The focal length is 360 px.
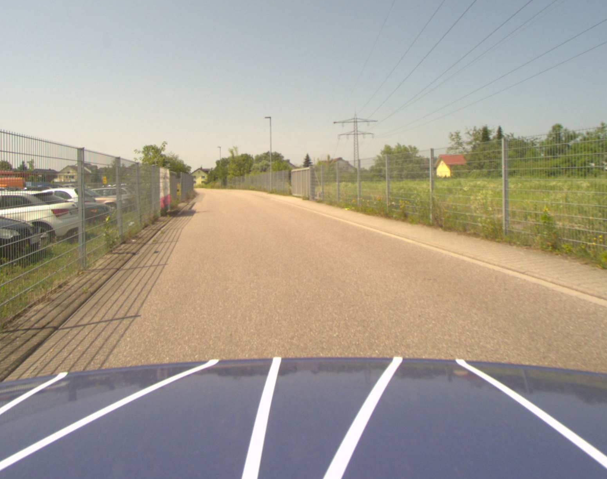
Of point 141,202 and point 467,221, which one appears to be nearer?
point 467,221

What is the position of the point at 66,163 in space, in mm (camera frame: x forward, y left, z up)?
(5119, 3640, 1134)

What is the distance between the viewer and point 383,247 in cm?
816

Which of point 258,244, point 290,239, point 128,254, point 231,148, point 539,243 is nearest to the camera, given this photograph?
point 539,243

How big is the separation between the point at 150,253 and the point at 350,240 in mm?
4804

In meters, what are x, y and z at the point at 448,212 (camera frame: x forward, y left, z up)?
(10.59, -4.13, 0.81)

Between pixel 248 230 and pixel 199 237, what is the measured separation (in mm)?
1597

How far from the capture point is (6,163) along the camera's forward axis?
11.8ft

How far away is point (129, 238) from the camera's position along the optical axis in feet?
29.1

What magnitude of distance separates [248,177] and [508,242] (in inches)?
1990

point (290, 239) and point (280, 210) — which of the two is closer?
point (290, 239)

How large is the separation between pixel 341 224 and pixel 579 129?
191 ft

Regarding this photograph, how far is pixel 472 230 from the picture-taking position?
27.9ft

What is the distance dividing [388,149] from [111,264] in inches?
2523

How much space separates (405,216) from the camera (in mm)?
11179

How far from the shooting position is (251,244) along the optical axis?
8.87m

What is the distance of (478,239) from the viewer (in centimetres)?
826

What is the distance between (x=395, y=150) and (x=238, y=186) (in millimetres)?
31049

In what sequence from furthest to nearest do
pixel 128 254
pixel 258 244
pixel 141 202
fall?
pixel 141 202, pixel 258 244, pixel 128 254

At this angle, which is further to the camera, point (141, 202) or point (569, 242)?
point (141, 202)

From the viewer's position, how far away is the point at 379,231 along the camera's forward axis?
10.0m

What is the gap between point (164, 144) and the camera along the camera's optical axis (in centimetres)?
1548

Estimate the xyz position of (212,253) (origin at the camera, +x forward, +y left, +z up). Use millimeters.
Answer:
(7971, 2037, -318)
